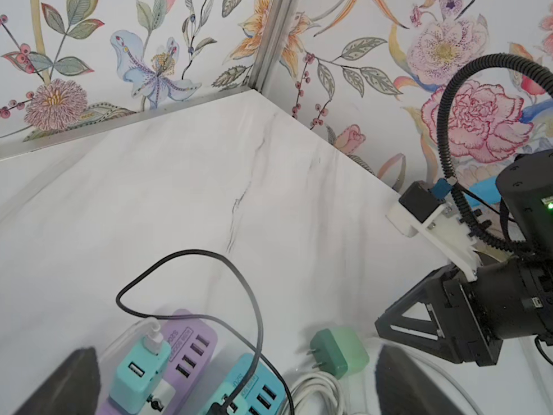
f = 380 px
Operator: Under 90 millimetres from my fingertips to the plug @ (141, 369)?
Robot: Nope.
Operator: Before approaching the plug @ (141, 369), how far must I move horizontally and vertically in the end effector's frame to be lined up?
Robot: Left: 70 millimetres, down: 161 millimetres.
